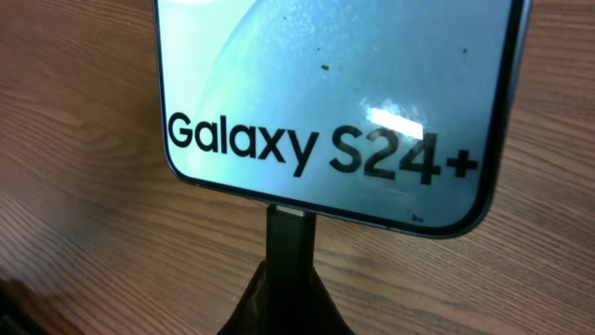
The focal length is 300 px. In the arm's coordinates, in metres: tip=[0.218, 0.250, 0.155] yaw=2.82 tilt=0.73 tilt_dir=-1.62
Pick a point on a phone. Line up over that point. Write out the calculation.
Phone: pixel (337, 98)
Spot straight below the gripper: (342, 259)
Offset right in the picture: about 0.019 m
Offset up in the picture: about 0.035 m
Picture right, in the arm's axes = (cos(yaw), sin(yaw)) = (cos(2.82), sin(2.82)) = (-0.949, 0.316)
Picture up, in the arm's axes = (-sin(yaw), cos(yaw)) = (-0.316, -0.949)
Move = offset right * picture right + offset up * picture up = 0.019 * (-0.949, 0.316) + 0.035 * (-0.316, -0.949) = (-0.029, -0.027) m
New position = tip + move = (0.218, 0.250) + (-0.029, -0.027) = (0.189, 0.223) m
Distance to move = sqrt((-0.029)^2 + (-0.027)^2) = 0.040 m
Already lined up (within 0.02 m)? 0.040 >= 0.02, so no
